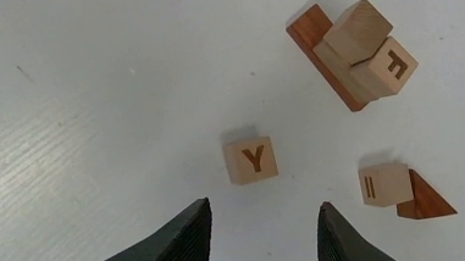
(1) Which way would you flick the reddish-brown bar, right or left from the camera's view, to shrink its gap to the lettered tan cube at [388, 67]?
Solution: Right.
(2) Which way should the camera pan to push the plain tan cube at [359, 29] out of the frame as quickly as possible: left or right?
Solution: Left.
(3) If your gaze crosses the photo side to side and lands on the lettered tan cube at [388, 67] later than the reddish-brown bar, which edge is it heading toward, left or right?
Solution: Right.
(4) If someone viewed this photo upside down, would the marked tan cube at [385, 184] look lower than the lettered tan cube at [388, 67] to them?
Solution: No.
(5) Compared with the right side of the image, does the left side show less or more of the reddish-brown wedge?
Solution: Less.
